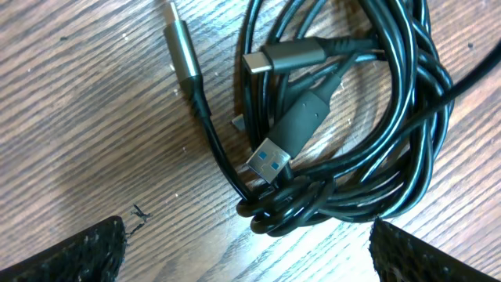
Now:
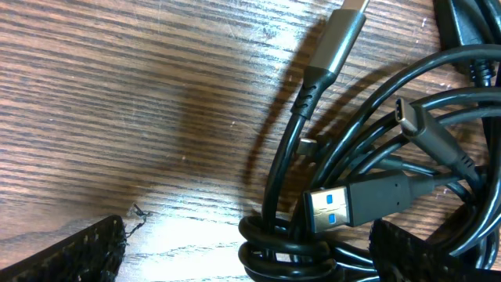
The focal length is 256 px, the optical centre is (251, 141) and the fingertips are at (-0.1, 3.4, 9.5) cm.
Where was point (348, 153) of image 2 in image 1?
[260, 108]
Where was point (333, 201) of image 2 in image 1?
[266, 154]
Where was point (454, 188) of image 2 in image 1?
[365, 58]
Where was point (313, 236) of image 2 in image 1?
[286, 179]
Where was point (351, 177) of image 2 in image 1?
[276, 119]
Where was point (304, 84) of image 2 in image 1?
[187, 95]
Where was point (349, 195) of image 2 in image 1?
[274, 140]
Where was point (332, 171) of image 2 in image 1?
[257, 129]
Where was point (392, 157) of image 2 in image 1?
[302, 78]
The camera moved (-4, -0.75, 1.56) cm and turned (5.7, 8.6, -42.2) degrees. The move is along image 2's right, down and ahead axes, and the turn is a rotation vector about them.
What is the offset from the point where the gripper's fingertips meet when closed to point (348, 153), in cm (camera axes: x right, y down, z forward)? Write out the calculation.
Match in image 1: (260, 108)
Lens distortion: small
Without the rotation = (260, 108) rotated by (-5.7, -8.6, 42.2) degrees = (236, 132)
Disparity in x = 236 - 348 = -112 px
Pixels from centre = 236 - 251 = -15 px
Depth = (focal length * move right - pixels from centre * move ahead) / disparity = (256 * (-4) - (-15) * 1.56) / (-112) = (-1024 - (-23.4)) / (-112) = -1000.6 / (-112) = 8.9 cm
Right of the camera = (x - centre x) * depth / focal length = (348 - 251) * 8.9 / 256 = 3.4 cm
Down from the camera = (y - centre y) * depth / focal length = (153 - 141) * 8.9 / 256 = 0.4 cm
From the fingertips = (right, down, depth) - fingertips = (3.4, 0.4, 8.9) - (-0.1, 3.4, 9.5) = (3.5, -3.0, -0.6) cm
Would closing now pinch that exact spot? no
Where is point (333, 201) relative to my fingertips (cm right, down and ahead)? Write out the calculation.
Match in image 1: (266, 154)
Lens distortion: small
Without the rotation = (266, 154) rotated by (-5.7, -8.6, 42.2) degrees = (209, 171)
Disparity in x = 209 - 333 = -124 px
Pixels from centre = 209 - 251 = -42 px
Depth = (focal length * move right - pixels from centre * move ahead) / disparity = (256 * (-4) - (-42) * 1.56) / (-124) = (-1024 - (-65.52)) / (-124) = -958.48 / (-124) = 7.7 cm
Right of the camera = (x - centre x) * depth / focal length = (333 - 251) * 7.7 / 256 = 2.5 cm
Down from the camera = (y - centre y) * depth / focal length = (201 - 141) * 7.7 / 256 = 1.8 cm
From the fingertips = (right, down, depth) - fingertips = (2.5, 1.8, 7.7) - (-0.1, 3.4, 9.5) = (2.6, -1.6, -1.8) cm
Would closing now pinch that exact spot? no
